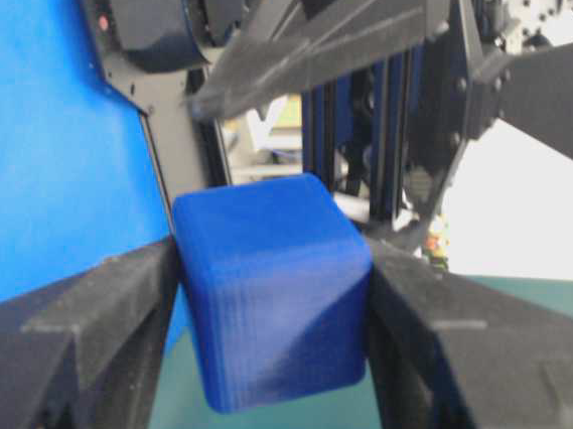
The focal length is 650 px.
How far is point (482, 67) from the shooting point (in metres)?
0.253

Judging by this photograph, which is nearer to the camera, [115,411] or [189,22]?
[115,411]

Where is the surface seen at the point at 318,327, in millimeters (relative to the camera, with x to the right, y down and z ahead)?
(7, 24, 137)

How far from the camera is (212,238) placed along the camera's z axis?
138 millimetres

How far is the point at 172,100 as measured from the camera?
2.371 ft

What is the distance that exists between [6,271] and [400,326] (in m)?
0.444

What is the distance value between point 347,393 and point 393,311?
581 mm

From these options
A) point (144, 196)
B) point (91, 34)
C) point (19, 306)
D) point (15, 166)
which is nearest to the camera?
point (19, 306)

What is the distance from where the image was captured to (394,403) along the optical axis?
12.1 centimetres

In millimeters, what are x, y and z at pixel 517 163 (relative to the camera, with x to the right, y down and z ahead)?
(1018, -225, 2922)

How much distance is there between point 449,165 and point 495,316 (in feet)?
0.545

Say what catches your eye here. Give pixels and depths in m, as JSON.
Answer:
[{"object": "block", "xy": [273, 284], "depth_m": 0.132}]

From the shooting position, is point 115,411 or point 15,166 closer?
point 115,411

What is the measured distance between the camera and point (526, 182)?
2946mm

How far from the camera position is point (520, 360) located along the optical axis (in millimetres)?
81

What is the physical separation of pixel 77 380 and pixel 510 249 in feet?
10.492

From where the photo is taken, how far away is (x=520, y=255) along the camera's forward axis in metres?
3.097

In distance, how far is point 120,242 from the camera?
2.063 ft
